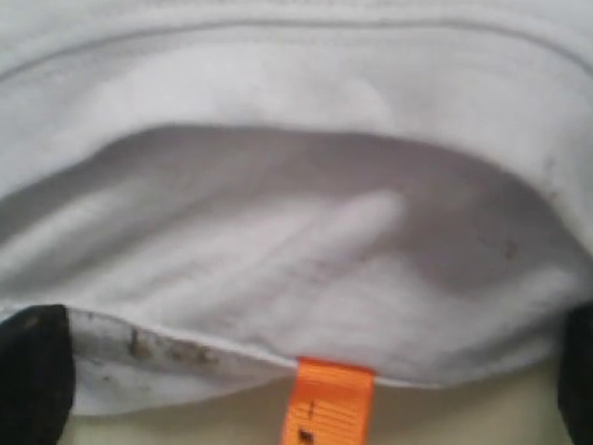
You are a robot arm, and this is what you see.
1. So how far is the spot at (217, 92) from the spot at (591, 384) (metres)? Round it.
Roughly 0.08 m.
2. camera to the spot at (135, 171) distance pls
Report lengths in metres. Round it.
Roughly 0.11 m.
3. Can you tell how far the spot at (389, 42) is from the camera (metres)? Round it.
Roughly 0.10 m.
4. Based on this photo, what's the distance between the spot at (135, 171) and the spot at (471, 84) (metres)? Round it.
Roughly 0.06 m.
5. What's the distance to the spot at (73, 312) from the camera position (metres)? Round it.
Roughly 0.12 m.
